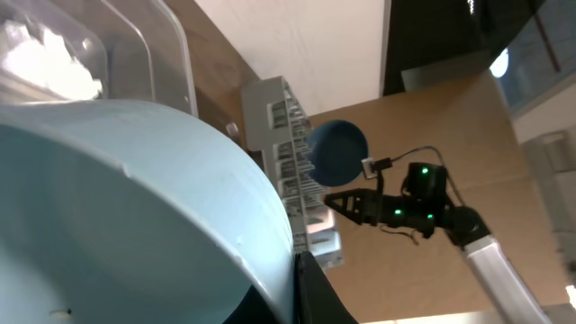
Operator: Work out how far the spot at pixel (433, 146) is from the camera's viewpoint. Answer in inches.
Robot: 42.2 in
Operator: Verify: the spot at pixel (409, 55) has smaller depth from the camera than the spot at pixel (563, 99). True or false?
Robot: true
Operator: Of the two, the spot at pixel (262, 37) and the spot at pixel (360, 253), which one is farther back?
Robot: the spot at pixel (360, 253)
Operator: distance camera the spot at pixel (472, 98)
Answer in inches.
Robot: 42.2 in
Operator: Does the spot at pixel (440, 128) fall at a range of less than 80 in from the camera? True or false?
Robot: true
